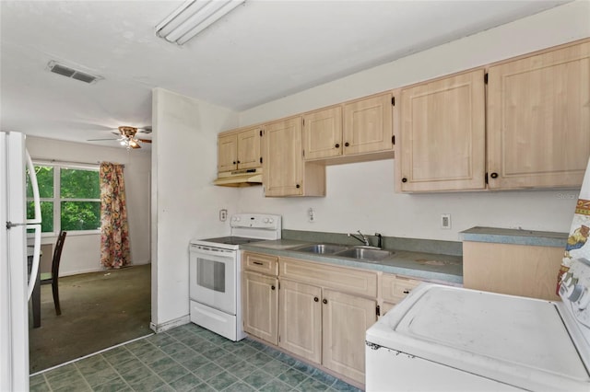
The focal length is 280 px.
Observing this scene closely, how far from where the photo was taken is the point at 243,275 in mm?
2719

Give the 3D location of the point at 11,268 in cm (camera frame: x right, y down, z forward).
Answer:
(-140, 36, 140)

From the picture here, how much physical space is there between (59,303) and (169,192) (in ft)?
7.06

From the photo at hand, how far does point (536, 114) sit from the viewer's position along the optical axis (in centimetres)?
158

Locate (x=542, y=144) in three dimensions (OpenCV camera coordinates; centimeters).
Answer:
(137, -28, 157)

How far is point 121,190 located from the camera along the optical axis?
5.76 m

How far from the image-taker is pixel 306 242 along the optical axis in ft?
9.55

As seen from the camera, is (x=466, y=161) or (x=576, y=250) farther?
(x=466, y=161)

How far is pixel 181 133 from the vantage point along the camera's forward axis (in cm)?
315

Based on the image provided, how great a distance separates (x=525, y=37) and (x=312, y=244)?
2220 mm

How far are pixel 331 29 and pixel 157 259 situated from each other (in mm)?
2644

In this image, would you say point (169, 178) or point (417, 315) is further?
point (169, 178)

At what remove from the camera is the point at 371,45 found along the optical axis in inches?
87.0

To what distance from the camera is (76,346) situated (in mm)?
2602

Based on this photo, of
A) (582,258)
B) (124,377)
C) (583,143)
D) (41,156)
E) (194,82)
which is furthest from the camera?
(41,156)

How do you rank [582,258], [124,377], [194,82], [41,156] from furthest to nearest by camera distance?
[41,156]
[194,82]
[124,377]
[582,258]

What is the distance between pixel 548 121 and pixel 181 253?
3.24m

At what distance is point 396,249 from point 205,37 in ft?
7.32

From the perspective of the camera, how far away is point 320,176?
2.84 metres

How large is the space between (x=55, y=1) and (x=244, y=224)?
2.47 meters

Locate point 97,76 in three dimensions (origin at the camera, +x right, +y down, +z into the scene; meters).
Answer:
(-1.89, -1.14, 2.71)

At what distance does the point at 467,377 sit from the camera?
0.75 m
